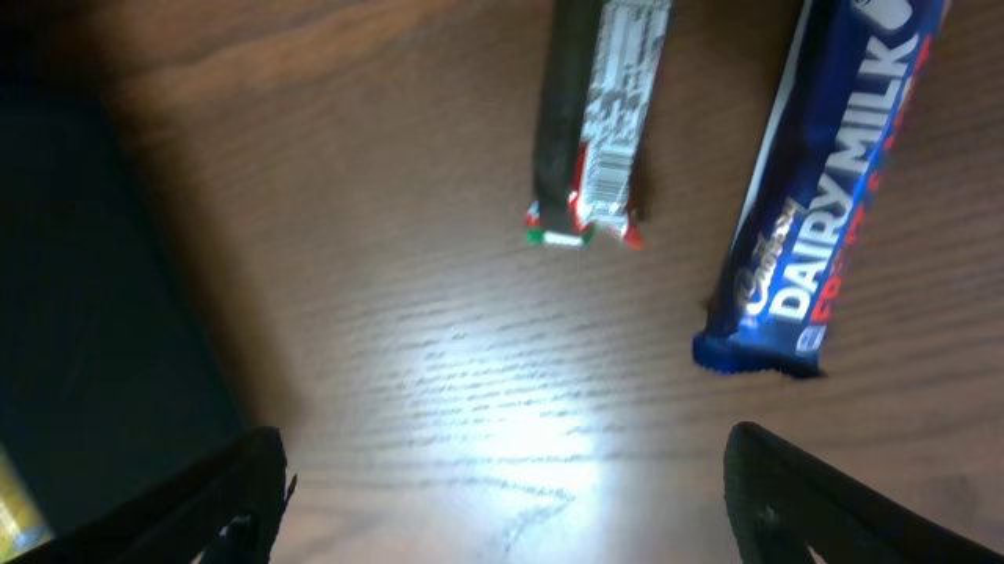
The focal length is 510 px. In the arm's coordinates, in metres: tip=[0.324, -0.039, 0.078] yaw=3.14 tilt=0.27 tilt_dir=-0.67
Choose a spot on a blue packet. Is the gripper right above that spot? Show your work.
Blue packet: pixel (858, 52)
Going straight down, the gripper lands at: (554, 313)
Gap right in the image ≈ 0.073 m
Gap up in the image ≈ 0.079 m
Image right, in the arm's axes = (cos(yaw), sin(yaw)) = (cos(3.14), sin(3.14)) = (-1.000, 0.002)
Image up, in the arm's axes = (-sin(yaw), cos(yaw)) = (-0.002, -1.000)
Move = gap right × image right + gap up × image up = 0.073 × (-1.000, 0.002) + 0.079 × (-0.002, -1.000) = (-0.073, -0.079) m
Target = tip + move = (0.324, -0.039) + (-0.073, -0.079) = (0.251, -0.118) m
Length of the move = √((-0.073)² + (-0.079)²) = 0.108 m
Lined up (within 0.02 m)? 0.108 ≥ 0.02, so no
